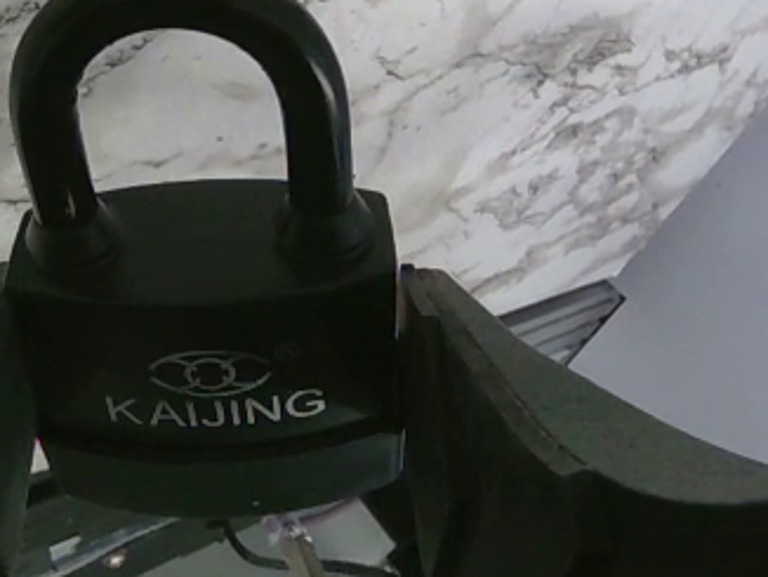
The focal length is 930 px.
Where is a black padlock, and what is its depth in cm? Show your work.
Position in the image: (206, 321)
Edges: (18, 241), (390, 230)
Size in pixels = √((390 - 18)² + (241 - 230)²) = 372 px
Real size ≈ 5.1 cm
Depth = focal length × real size / size in pixels = 930 × 5.1 / 372 = 12.8 cm
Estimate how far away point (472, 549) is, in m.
0.091
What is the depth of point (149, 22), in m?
0.103
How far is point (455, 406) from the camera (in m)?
0.098
